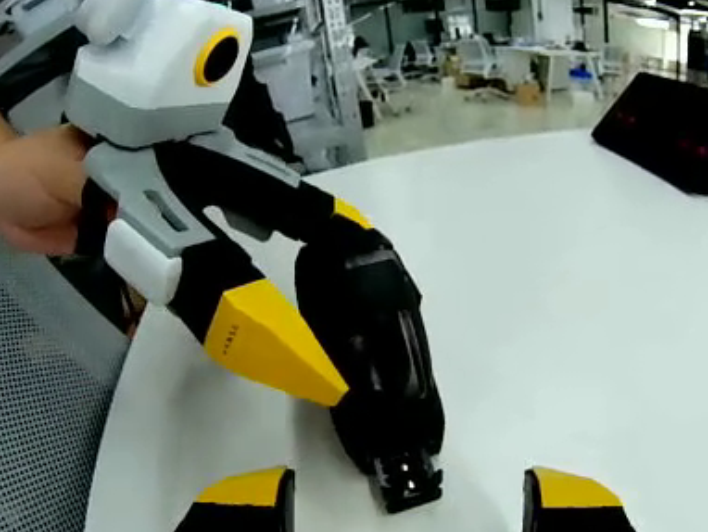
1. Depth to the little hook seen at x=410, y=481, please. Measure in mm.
142 mm.
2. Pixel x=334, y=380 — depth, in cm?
12.0 cm.
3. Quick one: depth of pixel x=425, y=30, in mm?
4934 mm.
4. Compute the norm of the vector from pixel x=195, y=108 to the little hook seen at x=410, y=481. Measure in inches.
7.1 in.
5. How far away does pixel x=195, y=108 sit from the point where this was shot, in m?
0.151 m.
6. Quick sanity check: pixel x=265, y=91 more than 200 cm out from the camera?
No.
